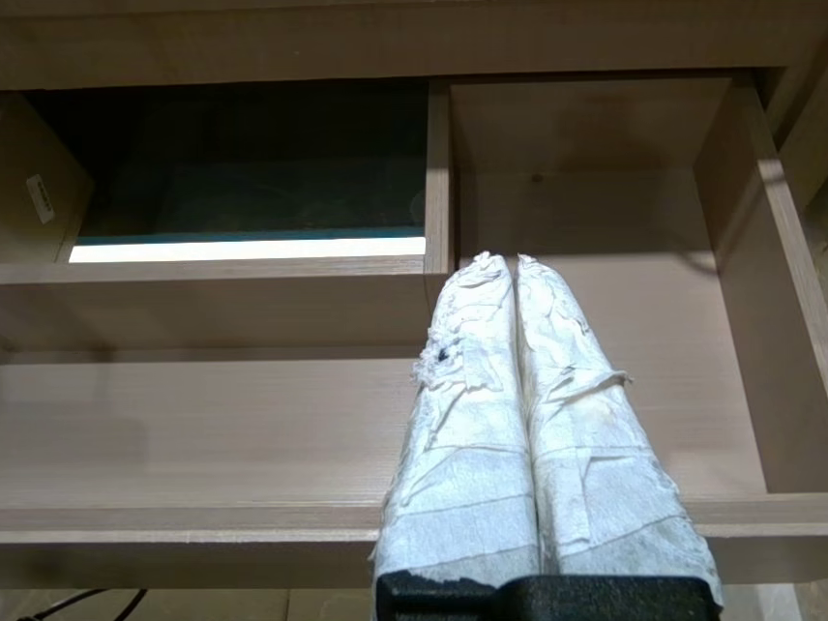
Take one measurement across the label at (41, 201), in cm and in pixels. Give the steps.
Real size ~ 4.5 cm
Edges: (31, 176), (49, 221)
Apparent size = sqrt((49 - 31)**2 + (221 - 176)**2) = 48 px
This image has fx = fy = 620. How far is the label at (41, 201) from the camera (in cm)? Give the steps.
Depth = focal length * real size / apparent size = 620 * 4.5 / 48 = 58.1 cm
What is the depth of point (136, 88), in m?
0.79
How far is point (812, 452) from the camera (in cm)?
43.7
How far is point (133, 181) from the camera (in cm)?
72.7
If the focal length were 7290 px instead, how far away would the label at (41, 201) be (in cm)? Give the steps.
Depth = focal length * real size / apparent size = 7290 * 4.5 / 48 = 683.4 cm
